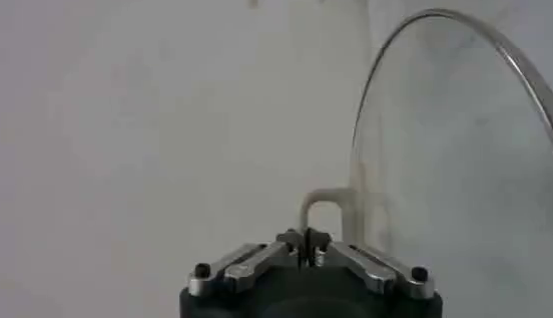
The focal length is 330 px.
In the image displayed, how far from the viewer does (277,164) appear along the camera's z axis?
53.8 centimetres

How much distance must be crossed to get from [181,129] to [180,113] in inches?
1.06

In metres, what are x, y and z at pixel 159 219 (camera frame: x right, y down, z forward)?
(-0.186, 0.096, 0.535)

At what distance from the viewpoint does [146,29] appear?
0.565 meters

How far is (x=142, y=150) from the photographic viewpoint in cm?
54.5

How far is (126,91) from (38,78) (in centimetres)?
15.3

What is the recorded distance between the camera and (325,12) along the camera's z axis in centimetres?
55.5

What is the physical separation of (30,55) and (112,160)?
23.3 cm

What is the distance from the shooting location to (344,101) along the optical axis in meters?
0.543

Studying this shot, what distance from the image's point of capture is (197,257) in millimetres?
528

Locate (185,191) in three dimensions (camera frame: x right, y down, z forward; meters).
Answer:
(-0.146, 0.051, 0.538)

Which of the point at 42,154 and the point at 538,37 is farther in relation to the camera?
the point at 42,154

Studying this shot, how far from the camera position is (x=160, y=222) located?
535mm

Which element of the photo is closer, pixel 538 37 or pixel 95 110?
pixel 538 37

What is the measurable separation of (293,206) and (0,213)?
0.470 metres

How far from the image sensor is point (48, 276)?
1.738 ft

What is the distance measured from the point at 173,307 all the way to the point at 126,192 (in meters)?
0.196

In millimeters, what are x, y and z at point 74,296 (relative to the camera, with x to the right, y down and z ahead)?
(-316, 215, 526)

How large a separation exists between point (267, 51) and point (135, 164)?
11.25 inches

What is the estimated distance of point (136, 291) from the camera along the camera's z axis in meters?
0.525
